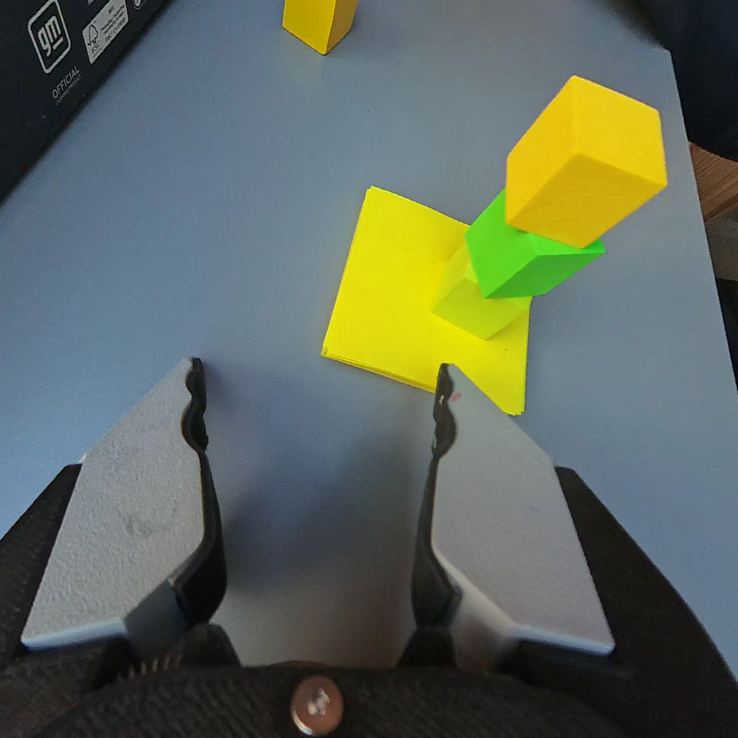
From where this photo was taken, how far away is pixel 165,171? Reply in plain English. Answer: In this image, the depth of pixel 165,171 is roughly 7 inches.
Pixel 553,390 or pixel 426,616: which one is nearer the camera? Reply in plain English. Answer: The nearer to the camera, of pixel 553,390 and pixel 426,616, is pixel 426,616.
Pixel 402,611 and pixel 566,376: how much farther off is the second one? Reply in plain English. Answer: Along the viewing axis, pixel 566,376 lies beyond pixel 402,611 by 2 inches.
Tell me the distance from the camera to pixel 496,69. Reply in plain English. Answer: The distance from the camera to pixel 496,69 is 10 inches.
What distance separates pixel 402,611 from pixel 566,376? Reply in plain English. Answer: Going straight from pixel 402,611 to pixel 566,376 covers 5 inches.
